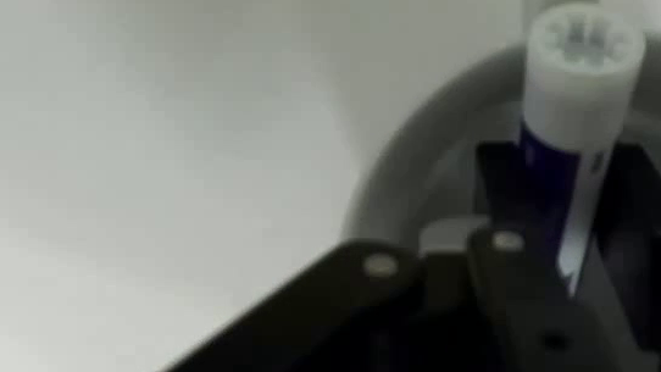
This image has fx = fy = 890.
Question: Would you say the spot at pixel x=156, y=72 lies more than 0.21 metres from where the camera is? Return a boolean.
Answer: true

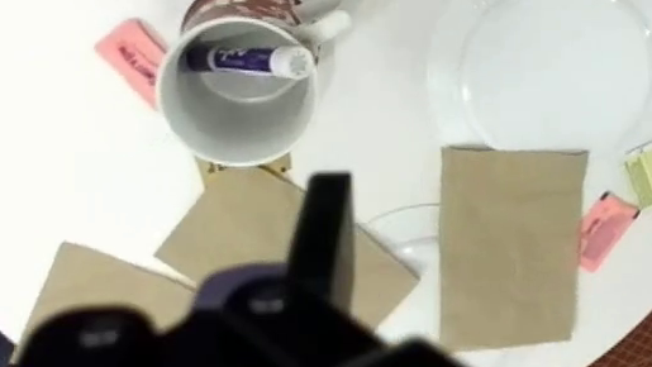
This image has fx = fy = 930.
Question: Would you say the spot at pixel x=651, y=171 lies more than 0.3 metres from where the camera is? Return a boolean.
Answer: true

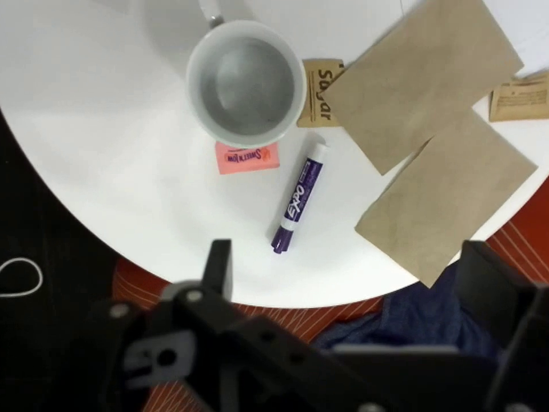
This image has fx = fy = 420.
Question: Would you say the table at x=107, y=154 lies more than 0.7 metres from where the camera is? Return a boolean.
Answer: false

